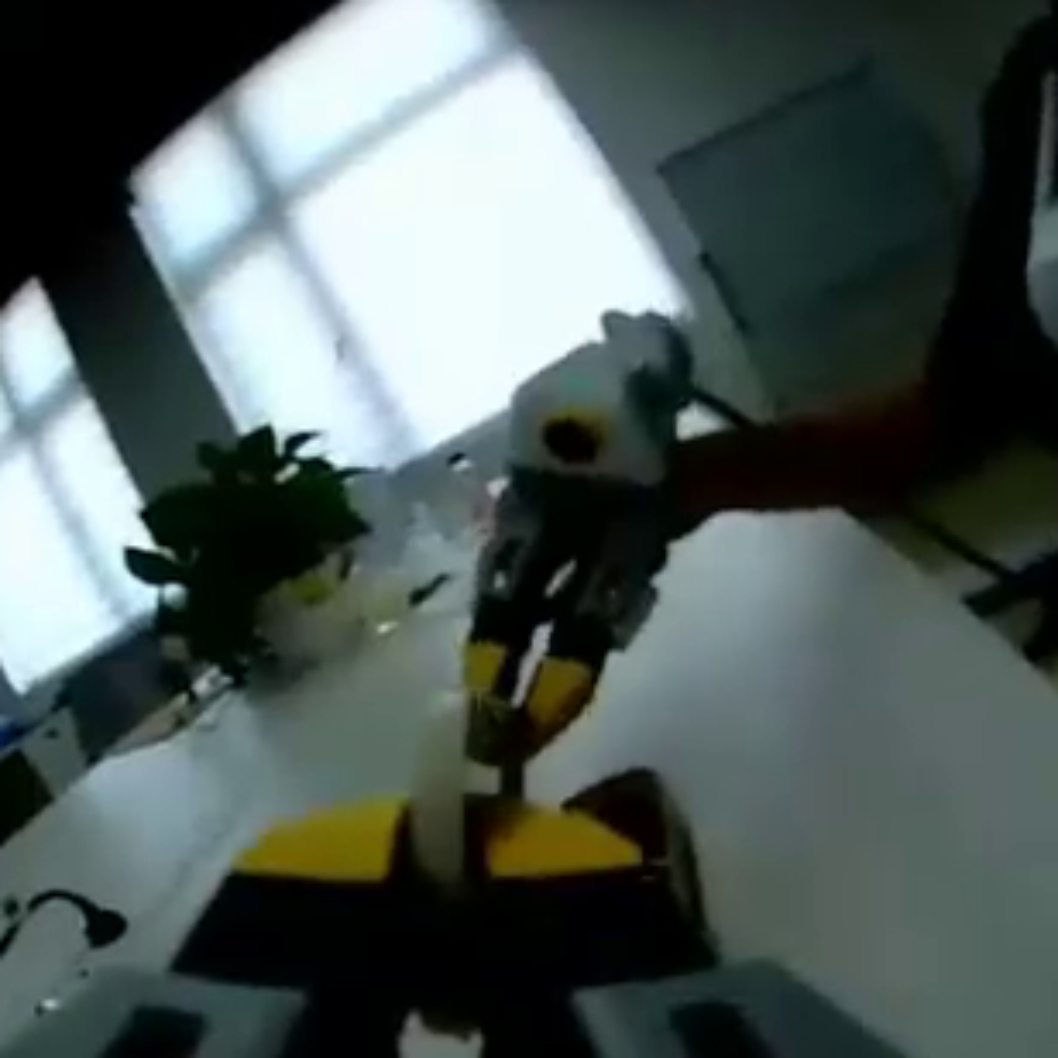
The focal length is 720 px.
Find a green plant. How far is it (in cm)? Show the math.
Location: (242, 527)
Endpoints: (164, 629), (310, 452)
Apparent size = √((310 − 164)² + (629 − 452)²) = 229 px
True size ≈ 35.0 cm
Distance = focal length × true size / apparent size = 720 × 35.0 / 229 = 110.0 cm
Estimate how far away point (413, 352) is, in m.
2.601
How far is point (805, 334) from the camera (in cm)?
212.4
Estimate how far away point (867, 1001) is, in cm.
13.9
